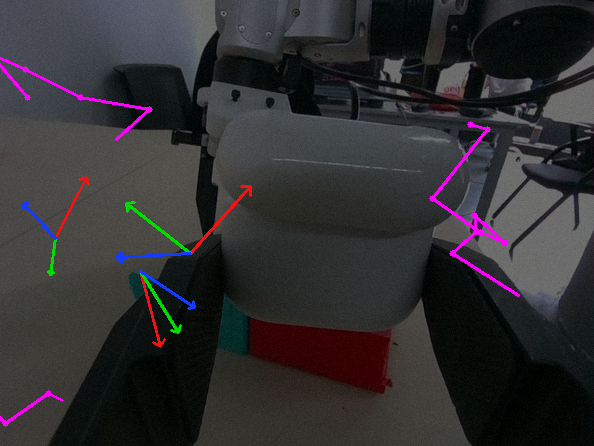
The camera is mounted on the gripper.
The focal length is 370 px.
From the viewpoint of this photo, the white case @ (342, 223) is 3.1 inches away.
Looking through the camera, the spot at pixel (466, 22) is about 9.0 inches away.
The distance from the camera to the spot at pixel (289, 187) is 2.9 inches.
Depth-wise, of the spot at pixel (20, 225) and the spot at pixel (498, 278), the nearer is the spot at pixel (498, 278).
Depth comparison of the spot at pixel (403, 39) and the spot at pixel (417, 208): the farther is the spot at pixel (403, 39).
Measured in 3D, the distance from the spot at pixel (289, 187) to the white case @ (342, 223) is 0.6 inches.
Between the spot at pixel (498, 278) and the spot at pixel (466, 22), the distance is 8.7 inches.
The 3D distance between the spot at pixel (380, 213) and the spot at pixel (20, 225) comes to 16.5 inches.
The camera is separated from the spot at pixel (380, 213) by 3.0 inches.
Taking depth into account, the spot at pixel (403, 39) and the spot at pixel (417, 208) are 8.2 inches apart.
